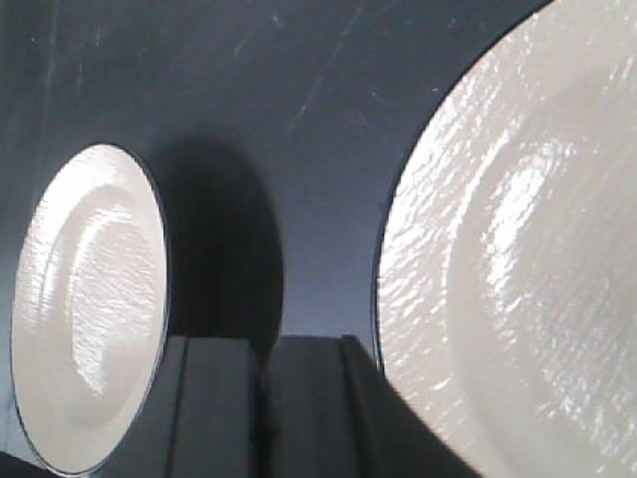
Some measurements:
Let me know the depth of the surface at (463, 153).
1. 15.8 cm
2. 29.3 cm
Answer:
2.
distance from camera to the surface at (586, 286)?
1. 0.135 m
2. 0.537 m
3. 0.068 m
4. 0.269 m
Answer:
4.
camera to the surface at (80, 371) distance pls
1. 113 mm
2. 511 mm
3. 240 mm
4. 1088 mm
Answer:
2.
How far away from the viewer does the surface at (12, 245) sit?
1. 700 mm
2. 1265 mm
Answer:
1.
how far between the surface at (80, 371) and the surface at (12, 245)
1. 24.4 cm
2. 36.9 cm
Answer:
1.
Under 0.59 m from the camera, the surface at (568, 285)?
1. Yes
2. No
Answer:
1.
